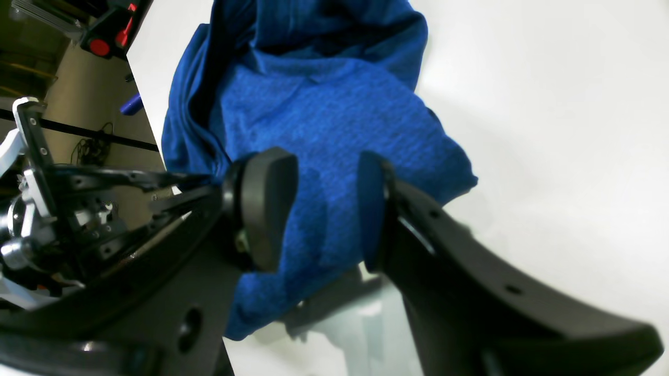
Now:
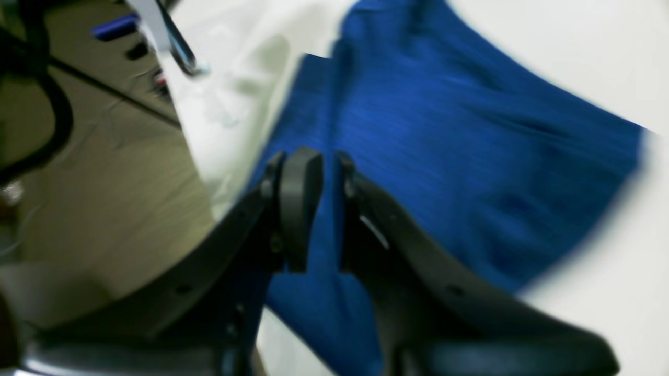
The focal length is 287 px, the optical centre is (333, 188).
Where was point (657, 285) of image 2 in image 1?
[610, 245]
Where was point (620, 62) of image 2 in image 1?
out of view
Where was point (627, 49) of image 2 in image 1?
out of view
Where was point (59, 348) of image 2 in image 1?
on the gripper
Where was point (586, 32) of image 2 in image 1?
out of view
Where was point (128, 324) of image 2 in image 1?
on the gripper
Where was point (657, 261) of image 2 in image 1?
[604, 211]
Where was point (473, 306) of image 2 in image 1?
on the gripper
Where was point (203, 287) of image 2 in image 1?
on the gripper
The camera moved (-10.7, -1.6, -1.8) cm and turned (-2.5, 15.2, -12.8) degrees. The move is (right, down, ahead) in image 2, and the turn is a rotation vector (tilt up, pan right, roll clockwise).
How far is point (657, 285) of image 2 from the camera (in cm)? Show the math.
In image 1: (610, 245)
Lens distortion: too large to triangulate
Depth by eye ≈ 15.0 cm
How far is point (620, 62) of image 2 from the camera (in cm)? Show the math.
In image 1: out of view, so can't triangulate
Depth by eye ≈ 17.8 cm
